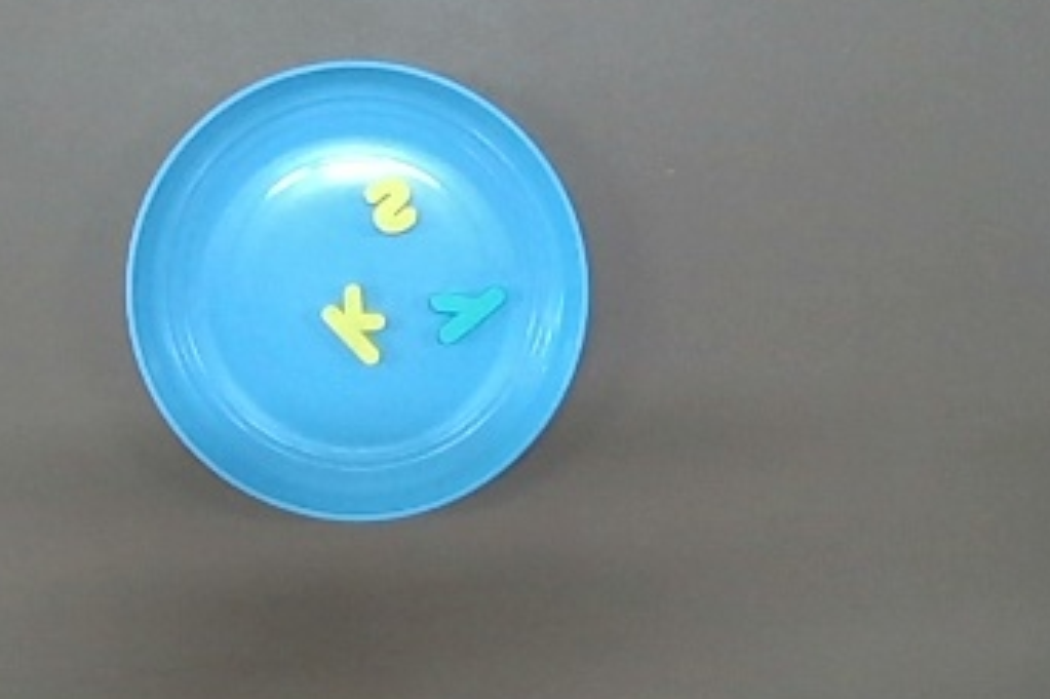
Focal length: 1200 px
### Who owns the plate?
I can't tell from the photo who owns it.

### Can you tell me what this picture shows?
A round blue plate sits on a plain grey-brown surface, holding two yellow pieces and one teal piece shaped like letters or numbers.

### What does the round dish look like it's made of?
It looks like it's made of plastic.

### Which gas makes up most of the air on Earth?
Nitrogen makes up most of Earth's air.

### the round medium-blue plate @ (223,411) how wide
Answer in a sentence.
My estimate is 197 millimeters.

